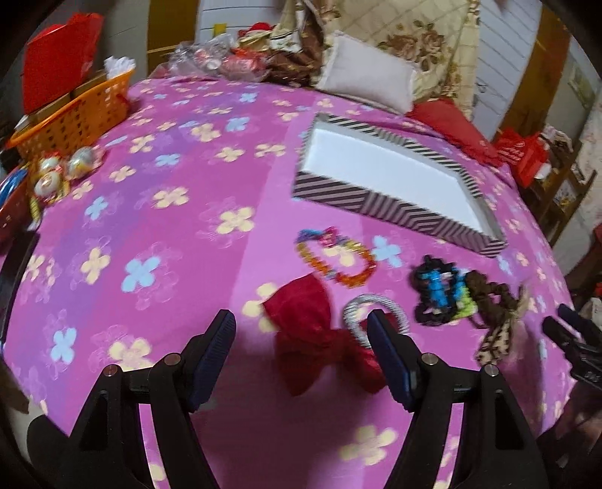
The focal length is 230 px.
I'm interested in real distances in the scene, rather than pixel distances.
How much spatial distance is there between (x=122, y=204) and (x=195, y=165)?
111mm

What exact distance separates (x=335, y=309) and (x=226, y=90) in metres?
0.64

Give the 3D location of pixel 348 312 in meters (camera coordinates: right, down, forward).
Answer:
(0.037, 0.047, 0.174)

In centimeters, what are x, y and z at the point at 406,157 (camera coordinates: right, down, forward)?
(21.0, -19.0, 39.9)

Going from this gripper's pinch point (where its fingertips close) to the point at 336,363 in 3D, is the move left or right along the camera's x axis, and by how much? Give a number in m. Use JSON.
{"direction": "right", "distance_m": 0.027}

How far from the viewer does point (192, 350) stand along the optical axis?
78mm

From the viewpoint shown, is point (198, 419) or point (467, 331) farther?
point (467, 331)

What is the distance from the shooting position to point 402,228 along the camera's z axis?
0.875 feet

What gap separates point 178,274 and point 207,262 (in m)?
0.03

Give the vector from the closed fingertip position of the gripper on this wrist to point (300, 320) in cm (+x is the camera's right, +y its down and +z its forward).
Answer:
(0.0, 1.1, 2.0)

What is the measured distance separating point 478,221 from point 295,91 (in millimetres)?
590

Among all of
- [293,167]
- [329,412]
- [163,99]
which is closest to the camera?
[329,412]

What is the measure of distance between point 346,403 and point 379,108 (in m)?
0.96

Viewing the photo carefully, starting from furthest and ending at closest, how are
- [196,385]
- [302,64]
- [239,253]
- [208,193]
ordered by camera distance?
[302,64], [208,193], [239,253], [196,385]

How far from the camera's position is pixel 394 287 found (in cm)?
21.1

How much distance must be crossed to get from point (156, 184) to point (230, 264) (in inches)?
6.28

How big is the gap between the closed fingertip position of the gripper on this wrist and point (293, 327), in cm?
2.4

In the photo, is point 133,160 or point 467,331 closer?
point 467,331

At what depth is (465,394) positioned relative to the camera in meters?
0.06

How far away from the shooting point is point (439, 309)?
0.634 feet

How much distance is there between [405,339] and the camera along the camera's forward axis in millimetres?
85

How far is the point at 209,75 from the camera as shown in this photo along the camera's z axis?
62.6cm

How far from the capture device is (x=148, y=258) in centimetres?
18.0

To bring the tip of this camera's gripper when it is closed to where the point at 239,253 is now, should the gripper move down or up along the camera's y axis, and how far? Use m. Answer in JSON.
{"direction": "up", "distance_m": 0.034}

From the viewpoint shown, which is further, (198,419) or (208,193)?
(208,193)

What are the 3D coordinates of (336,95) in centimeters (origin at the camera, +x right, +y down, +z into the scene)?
(14.2, -62.2, 75.9)

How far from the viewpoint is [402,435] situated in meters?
0.13
